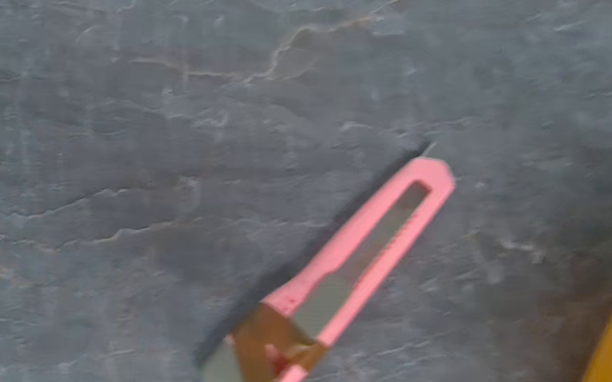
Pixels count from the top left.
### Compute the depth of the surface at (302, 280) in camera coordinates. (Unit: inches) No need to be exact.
10

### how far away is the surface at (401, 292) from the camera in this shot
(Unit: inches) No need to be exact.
11

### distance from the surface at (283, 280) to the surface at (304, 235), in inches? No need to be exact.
1

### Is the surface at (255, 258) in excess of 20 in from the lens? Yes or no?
no

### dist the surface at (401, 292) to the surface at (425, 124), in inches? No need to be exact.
4

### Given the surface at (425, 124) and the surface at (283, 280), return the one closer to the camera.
surface at (283, 280)

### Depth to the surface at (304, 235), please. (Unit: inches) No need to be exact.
11

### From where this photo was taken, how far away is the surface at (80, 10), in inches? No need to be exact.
11

